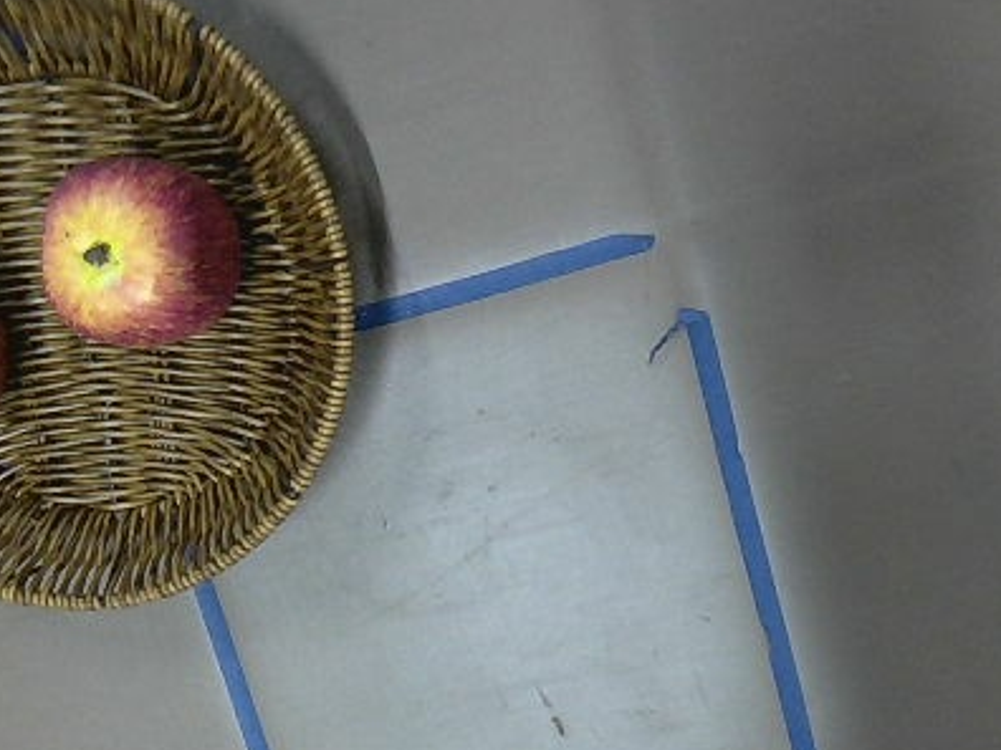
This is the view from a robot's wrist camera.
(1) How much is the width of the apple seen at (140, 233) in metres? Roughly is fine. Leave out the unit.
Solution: 0.07
